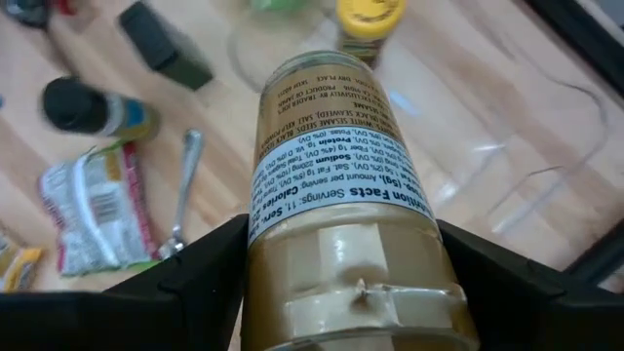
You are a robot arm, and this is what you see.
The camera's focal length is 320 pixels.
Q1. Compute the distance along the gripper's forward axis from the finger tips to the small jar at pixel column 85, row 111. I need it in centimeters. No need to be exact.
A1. 16 cm forward.

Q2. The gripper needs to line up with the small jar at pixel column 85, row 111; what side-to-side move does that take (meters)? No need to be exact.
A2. 0.19 m left, roughly.

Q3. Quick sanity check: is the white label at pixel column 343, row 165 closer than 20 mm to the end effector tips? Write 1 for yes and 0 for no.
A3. 0

